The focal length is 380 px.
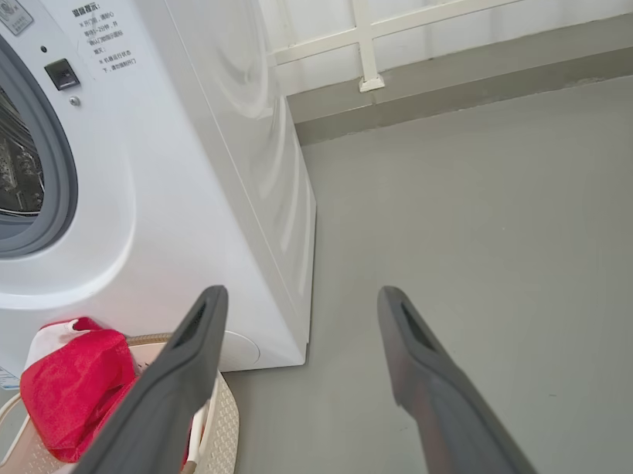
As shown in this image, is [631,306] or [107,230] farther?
[631,306]

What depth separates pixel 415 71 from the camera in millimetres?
1147

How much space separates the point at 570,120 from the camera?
0.878m

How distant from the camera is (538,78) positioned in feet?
3.269

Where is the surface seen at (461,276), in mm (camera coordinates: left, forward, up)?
(-229, 620, -64)

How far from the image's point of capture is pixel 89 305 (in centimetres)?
46.8

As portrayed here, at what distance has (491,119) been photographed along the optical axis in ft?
3.177

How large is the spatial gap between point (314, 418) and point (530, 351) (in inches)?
11.49

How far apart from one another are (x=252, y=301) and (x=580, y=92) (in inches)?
38.74

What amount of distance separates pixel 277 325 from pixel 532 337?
336mm

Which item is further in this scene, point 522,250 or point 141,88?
point 522,250

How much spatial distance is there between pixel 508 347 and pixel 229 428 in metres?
0.377

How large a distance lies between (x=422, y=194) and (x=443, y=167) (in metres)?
0.105

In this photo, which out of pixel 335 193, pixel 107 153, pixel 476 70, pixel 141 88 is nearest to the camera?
pixel 141 88

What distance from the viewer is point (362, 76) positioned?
1.147m

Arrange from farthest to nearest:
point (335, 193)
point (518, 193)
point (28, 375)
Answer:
1. point (335, 193)
2. point (518, 193)
3. point (28, 375)

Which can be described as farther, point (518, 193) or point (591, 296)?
point (518, 193)

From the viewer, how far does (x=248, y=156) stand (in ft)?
1.451

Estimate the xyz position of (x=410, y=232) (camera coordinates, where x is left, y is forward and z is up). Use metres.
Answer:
(-0.176, 0.733, 0.008)

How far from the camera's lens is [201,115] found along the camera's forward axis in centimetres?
33.1

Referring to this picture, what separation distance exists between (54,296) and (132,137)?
29.8 centimetres

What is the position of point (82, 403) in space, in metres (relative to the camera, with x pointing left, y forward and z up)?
(0.303, 0.461, -0.216)

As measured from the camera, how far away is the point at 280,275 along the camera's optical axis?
49.7cm
